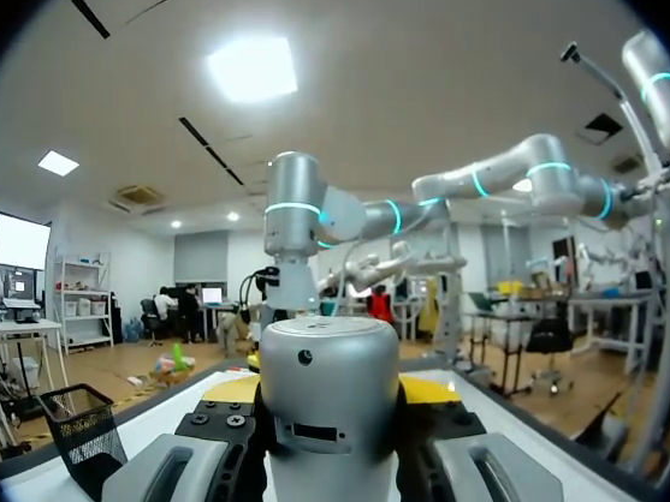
Question: Could you estimate how far the probe at x=330, y=417 is from the camera? (Unit: feet)
Answer: About 0.2 ft from the camera.

Question: Depth-wise, how much farther is the surface at x=196, y=286 than the surface at x=200, y=154? (Unit: feet)
Answer: Approximately 6.8 ft.

Question: Check whether the distance from the camera to the surface at x=509, y=420 is below 0.4 ft. Yes or no?
Answer: No.

Question: What distance separates the surface at x=378, y=459 from the camera? (Unit: feet)
Answer: 0.2 ft.

Question: dist the probe at x=330, y=417 to the surface at x=254, y=85? (Unit: feet)
Answer: Estimated: 7.3 ft.

